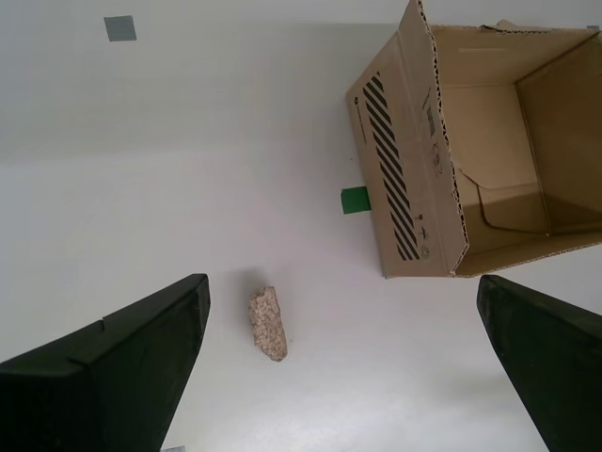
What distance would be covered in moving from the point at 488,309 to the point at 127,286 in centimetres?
28.4

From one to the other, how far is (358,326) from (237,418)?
0.445 feet

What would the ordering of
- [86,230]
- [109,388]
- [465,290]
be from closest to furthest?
[109,388]
[86,230]
[465,290]

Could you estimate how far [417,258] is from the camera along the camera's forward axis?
0.307m

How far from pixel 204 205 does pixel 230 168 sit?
0.138 ft

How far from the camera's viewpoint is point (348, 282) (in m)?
0.360

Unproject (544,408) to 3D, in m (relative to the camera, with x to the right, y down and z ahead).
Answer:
(0.052, 0.039, 0.081)

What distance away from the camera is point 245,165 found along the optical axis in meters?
0.343

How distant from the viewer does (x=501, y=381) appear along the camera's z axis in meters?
0.394

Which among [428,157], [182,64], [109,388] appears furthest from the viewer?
[182,64]

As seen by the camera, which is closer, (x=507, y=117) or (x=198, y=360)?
(x=198, y=360)

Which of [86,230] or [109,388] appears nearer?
[109,388]

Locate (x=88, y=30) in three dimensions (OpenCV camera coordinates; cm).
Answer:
(-18.8, -17.0, 31.5)

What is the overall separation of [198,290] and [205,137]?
26.5cm

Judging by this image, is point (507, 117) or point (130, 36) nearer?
point (130, 36)

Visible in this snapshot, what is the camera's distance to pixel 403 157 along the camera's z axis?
30.5cm

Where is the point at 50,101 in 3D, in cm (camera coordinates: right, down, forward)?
(-21.1, -10.5, 30.0)

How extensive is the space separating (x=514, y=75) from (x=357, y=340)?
34.8 cm

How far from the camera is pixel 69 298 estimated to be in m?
0.290

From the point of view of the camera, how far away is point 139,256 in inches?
12.14

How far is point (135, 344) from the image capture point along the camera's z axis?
69 mm

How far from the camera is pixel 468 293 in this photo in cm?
39.7

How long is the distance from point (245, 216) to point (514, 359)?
274 millimetres
